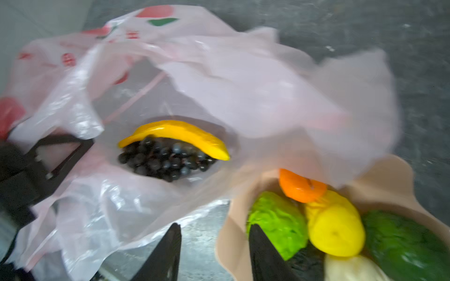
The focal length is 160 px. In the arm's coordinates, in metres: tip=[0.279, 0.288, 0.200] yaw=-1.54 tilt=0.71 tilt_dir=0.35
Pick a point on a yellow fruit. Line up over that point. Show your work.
Yellow fruit: at (336, 231)
Where the gripper would land: (238, 198)
Error right in the image ≈ 0.110 m
Error up in the image ≈ -0.027 m
Image right, in the arm's axes = (cos(yaw), sin(yaw)) = (cos(-1.54), sin(-1.54)) = (0.031, -1.000)
Image up, in the arm's axes = (-sin(yaw), cos(yaw)) = (1.000, 0.031)
Move = error right · image right + error up · image up = 0.110 · (0.031, -1.000) + (-0.027) · (1.000, 0.031) = (-0.024, -0.111) m
Goal = tip + move = (0.279, 0.288) + (-0.024, -0.111) = (0.255, 0.177) m
Length of the move = √((-0.024)² + (-0.111)²) = 0.114 m
Lined up before the move (within 0.02 m)? 0.114 ≥ 0.02, so no
